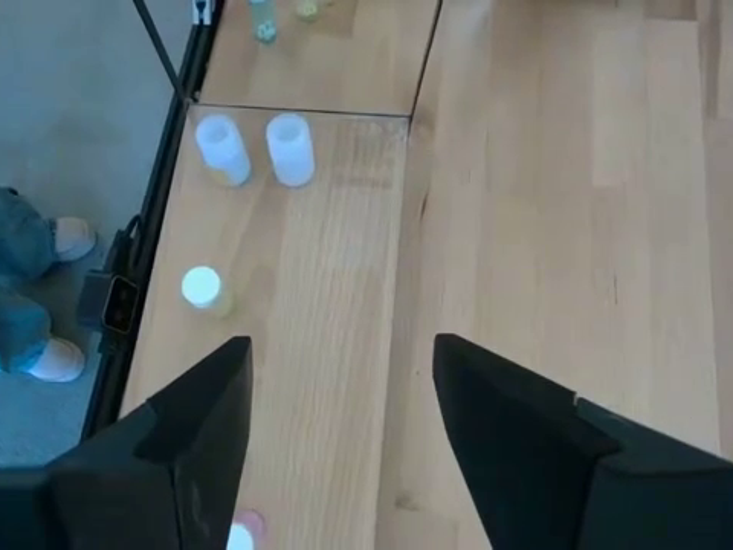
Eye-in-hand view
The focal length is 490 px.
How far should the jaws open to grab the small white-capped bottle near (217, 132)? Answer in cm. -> Approx. 3.1 cm.
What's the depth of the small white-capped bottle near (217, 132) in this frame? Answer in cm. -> Approx. 36.6 cm.
